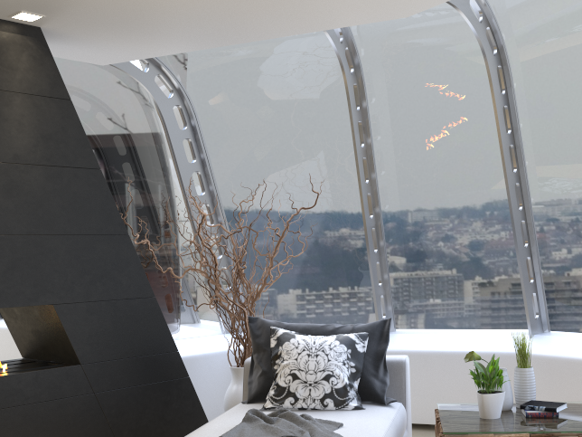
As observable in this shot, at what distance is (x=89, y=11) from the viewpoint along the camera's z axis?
4826mm

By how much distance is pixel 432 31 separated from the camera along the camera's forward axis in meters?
6.00

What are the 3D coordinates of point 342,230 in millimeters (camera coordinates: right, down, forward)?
(447, 102, 6868)

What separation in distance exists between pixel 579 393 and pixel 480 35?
2595 millimetres

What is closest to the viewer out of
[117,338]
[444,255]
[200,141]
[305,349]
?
[305,349]

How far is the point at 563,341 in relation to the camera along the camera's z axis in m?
5.91

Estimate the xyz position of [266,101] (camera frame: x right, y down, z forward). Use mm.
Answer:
(-209, -985, 6821)

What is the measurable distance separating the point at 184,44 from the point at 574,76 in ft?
8.90

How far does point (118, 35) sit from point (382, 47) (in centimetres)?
204

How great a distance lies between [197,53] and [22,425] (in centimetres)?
332

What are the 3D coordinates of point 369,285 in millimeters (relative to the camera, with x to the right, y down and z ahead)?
(677, 579, 6908)

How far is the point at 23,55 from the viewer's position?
501 centimetres

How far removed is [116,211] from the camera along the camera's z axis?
543cm

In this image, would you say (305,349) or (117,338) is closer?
(305,349)

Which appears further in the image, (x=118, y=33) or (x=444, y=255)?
(x=444, y=255)

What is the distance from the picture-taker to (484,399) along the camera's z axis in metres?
4.59

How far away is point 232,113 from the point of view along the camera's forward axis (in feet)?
22.9

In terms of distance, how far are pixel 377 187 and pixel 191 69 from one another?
1.87 metres

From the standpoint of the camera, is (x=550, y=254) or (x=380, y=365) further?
(x=550, y=254)

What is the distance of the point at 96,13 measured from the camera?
4.86 meters

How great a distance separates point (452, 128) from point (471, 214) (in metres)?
0.71

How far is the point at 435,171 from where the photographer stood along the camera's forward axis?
6421mm

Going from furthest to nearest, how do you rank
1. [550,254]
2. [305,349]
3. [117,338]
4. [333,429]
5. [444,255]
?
[444,255] → [550,254] → [117,338] → [305,349] → [333,429]
